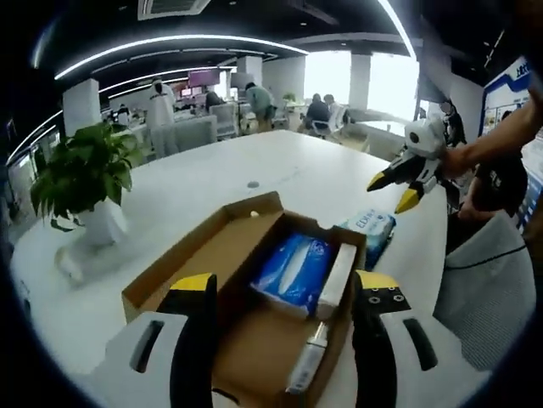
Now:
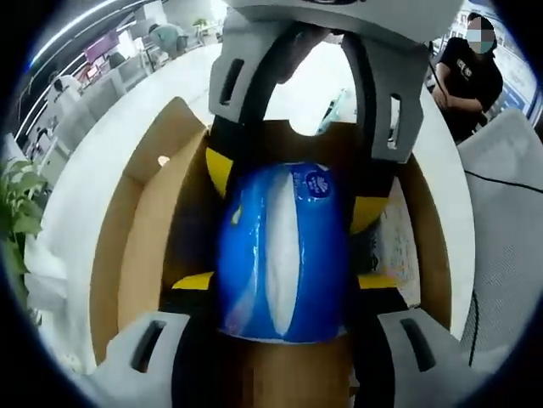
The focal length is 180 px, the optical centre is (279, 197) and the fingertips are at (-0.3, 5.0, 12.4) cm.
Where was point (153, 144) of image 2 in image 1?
[252, 204]
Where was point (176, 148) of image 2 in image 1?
[263, 211]
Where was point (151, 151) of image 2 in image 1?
[248, 206]
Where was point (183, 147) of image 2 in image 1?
[267, 213]
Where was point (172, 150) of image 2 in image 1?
[261, 211]
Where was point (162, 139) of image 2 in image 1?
[258, 205]
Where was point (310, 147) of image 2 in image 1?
[323, 234]
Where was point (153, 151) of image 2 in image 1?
[250, 207]
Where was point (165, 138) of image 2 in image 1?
[261, 205]
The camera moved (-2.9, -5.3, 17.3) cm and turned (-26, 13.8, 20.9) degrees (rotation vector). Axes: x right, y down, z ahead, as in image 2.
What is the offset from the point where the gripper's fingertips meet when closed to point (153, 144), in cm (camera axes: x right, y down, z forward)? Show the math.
Match in image 1: (252, 204)
Lens distortion: too large to triangulate
Estimated depth: about 14.1 cm
Right of the camera: about -12.4 cm
Down from the camera: about -5.2 cm
From the fingertips = (right, down, depth) - fingertips = (-12.4, -5.2, 14.1) - (-0.3, 5.0, 12.4) = (-12.1, -10.2, 1.7) cm
Between the fingers? no
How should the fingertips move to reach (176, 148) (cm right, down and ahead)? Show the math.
Match in image 1: (263, 211)
Lens distortion: too large to triangulate
Estimated depth: about 14.3 cm
Right of the camera: about -9.6 cm
Down from the camera: about -4.5 cm
From the fingertips = (right, down, depth) - fingertips = (-9.6, -4.5, 14.3) - (-0.3, 5.0, 12.4) = (-9.3, -9.5, 1.9) cm
Between the fingers? no
